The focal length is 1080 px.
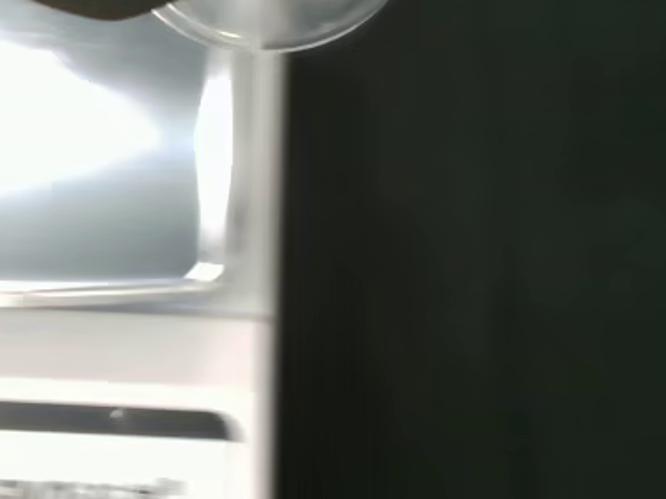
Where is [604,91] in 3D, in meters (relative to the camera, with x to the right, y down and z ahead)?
(0.083, -0.048, 0.337)

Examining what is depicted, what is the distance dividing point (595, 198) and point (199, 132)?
0.129 m

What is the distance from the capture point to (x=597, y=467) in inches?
11.52

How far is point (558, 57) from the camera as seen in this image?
1.117 ft

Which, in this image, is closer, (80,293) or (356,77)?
(80,293)

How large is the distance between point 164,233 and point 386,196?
0.306 feet

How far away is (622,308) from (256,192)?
0.393 feet

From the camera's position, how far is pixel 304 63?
33.4 cm

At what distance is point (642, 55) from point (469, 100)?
0.056 m

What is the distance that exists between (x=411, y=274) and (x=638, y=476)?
0.081 meters

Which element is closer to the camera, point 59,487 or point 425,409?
point 59,487

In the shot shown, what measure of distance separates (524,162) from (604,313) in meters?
0.051

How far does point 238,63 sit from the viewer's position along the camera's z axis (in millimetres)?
262

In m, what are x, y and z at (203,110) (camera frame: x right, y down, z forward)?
(-0.031, -0.033, 0.258)

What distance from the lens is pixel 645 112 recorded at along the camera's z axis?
335 millimetres

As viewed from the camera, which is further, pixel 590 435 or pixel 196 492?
pixel 590 435

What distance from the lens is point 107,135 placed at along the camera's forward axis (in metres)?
0.258

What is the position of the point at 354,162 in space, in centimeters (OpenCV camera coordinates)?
(0.6, -2.6, 32.4)

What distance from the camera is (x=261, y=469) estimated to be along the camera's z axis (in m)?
0.238

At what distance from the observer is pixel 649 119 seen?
0.334 meters

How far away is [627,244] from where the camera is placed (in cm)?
31.8
